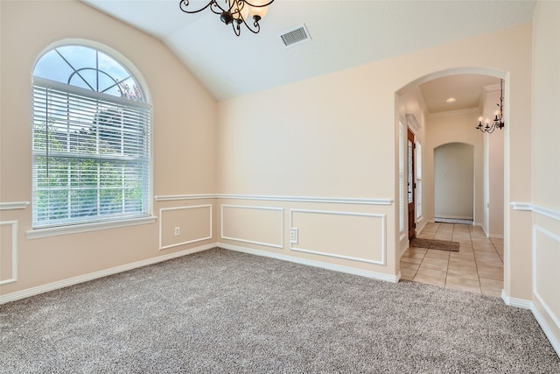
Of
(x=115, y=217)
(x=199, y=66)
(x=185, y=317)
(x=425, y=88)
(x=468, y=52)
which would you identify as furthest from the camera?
(x=425, y=88)

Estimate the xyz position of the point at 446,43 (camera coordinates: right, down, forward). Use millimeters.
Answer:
(1732, -1491, 2781)

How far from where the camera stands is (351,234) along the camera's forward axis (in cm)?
339

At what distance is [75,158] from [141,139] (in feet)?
2.76

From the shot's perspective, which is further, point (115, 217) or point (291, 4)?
point (115, 217)

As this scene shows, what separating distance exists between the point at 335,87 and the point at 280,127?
38.6 inches

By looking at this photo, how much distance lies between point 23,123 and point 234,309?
276cm

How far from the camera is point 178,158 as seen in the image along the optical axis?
4152mm

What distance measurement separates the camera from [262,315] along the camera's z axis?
229 cm

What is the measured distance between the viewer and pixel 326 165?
141 inches

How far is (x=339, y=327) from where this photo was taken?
2105 millimetres

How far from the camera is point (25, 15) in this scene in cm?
265

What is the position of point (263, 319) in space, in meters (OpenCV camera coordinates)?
(-0.14, 1.10, 2.23)

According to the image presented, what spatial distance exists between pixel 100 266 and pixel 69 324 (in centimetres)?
122

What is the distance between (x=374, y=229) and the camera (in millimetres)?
3221

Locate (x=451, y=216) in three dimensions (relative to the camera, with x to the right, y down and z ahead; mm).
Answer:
(5622, 978, 8797)

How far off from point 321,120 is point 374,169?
3.20 ft

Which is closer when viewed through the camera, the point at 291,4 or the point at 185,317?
the point at 185,317

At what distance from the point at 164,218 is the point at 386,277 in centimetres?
313

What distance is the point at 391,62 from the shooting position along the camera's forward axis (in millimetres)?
3090

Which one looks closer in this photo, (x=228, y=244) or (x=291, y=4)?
(x=291, y=4)

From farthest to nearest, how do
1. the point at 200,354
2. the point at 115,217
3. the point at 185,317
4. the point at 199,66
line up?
the point at 199,66 > the point at 115,217 > the point at 185,317 > the point at 200,354

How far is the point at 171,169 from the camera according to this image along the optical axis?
4.05m
